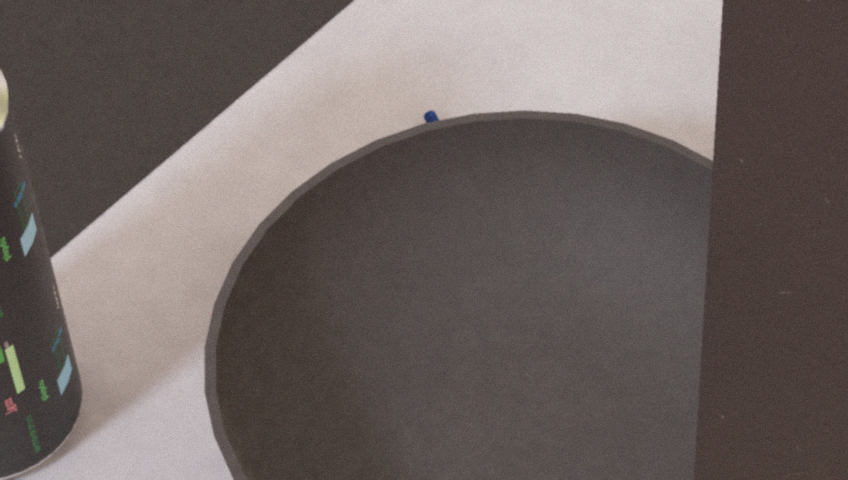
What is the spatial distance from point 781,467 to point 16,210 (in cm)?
24.8

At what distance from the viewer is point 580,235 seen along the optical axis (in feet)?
2.519

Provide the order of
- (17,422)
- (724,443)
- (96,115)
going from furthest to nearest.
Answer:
(96,115), (17,422), (724,443)

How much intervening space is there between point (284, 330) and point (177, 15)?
44.83 inches

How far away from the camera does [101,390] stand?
763 millimetres

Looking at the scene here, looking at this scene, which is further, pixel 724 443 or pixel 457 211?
pixel 457 211

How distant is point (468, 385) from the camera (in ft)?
2.470

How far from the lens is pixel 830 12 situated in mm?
403

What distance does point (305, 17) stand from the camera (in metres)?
1.854

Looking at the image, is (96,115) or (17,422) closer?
(17,422)

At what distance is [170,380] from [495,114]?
0.120m

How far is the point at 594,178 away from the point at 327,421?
0.104m

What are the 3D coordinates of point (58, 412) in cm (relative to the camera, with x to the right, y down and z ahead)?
(-10.1, 4.7, 73.7)

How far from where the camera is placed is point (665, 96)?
0.822 m

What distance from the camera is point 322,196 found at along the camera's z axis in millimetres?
749

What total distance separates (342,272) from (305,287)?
0.043ft

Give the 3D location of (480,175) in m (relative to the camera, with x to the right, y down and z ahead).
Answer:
(0.016, -0.018, 0.767)

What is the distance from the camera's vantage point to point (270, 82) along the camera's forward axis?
833 millimetres

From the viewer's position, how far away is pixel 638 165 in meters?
0.757

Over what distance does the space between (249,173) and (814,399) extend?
0.355 metres

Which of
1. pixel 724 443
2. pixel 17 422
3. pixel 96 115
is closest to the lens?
pixel 724 443

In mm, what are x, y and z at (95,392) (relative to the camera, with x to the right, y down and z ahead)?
(-93, 43, 762)
